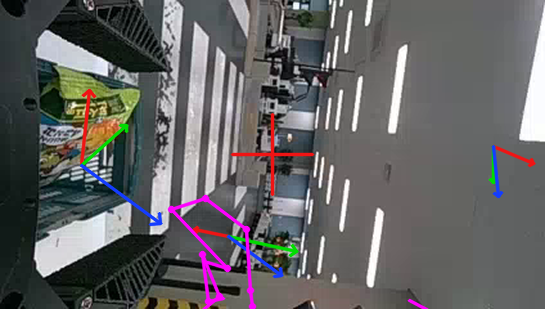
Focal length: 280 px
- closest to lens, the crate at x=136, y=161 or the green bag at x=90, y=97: the green bag
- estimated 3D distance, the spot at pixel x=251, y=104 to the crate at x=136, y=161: 6.8 m
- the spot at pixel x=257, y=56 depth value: 6.6 m
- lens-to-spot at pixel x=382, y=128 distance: 4.6 m
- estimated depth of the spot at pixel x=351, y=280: 5.3 m
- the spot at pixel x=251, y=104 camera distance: 7.2 m
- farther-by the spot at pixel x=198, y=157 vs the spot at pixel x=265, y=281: 0.7 m
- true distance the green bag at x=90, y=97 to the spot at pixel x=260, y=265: 9.9 m
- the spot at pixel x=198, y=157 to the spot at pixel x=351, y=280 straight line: 3.8 m
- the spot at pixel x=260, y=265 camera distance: 9.5 m
